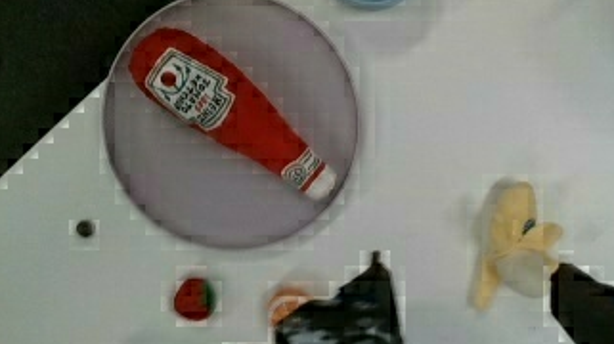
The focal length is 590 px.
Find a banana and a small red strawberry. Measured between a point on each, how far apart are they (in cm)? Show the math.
Banana: pixel (511, 241), depth ≈ 59.4 cm
Small red strawberry: pixel (194, 299), depth ≈ 57.8 cm
Gap across the image ≈ 31.9 cm
Depth gap = 59.4 - 57.8 = 1.6 cm
Total distance = √(gap across the image² + depth gap²) = √(31.9² + 1.6²) = 31.9 cm
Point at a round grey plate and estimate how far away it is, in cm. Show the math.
Pixel: (157, 190)
Opposite edges: (104, 119), (358, 119)
Size in the image = 358 - 104 = 254 px
Real size ≈ 24.9 cm
Distance = focal length × real size / size in the image = 590 × 24.9 / 254 = 57.8 cm
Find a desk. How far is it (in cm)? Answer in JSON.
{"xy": [540, 104], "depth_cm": 60.4}
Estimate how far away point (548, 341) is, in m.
0.601
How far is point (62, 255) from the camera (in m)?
0.581
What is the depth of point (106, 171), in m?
0.583
